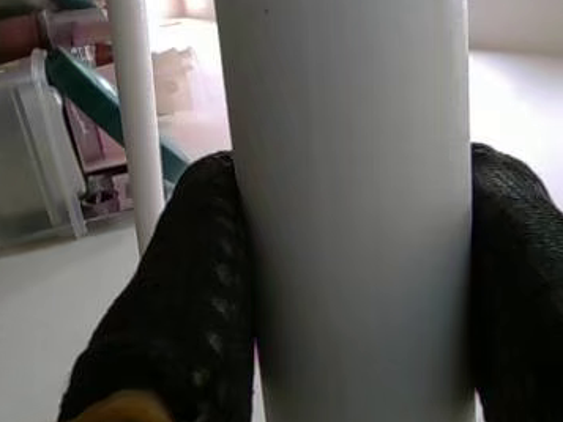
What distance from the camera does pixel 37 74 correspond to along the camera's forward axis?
89.6 cm

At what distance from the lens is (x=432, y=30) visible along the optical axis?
6.8 centimetres

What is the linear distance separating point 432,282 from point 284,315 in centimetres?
1.9

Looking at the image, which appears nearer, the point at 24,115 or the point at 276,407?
the point at 276,407

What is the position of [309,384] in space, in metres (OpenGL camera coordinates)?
(0.004, -0.022, -0.084)

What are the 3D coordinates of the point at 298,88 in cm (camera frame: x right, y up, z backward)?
(0.2, 1.3, -7.0)

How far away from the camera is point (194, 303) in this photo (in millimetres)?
66

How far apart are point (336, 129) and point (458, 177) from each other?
0.054 ft

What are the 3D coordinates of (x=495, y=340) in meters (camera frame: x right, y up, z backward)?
(0.024, -0.015, -0.073)

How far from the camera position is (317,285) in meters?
0.077

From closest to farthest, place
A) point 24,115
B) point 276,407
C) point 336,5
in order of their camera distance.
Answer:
point 336,5 → point 276,407 → point 24,115

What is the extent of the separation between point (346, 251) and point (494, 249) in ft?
0.057

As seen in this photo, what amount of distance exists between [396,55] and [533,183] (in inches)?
1.06

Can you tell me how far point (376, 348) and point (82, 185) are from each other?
36.45 inches

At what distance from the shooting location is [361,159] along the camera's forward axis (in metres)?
0.070

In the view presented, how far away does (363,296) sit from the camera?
0.075 meters

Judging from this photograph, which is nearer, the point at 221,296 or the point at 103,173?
the point at 221,296

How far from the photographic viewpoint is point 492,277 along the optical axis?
0.075 metres

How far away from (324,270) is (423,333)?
0.048 ft

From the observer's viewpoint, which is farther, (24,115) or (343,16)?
(24,115)

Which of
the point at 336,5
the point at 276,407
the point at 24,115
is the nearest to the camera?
the point at 336,5

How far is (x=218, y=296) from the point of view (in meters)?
0.068

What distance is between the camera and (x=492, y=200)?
0.255 ft
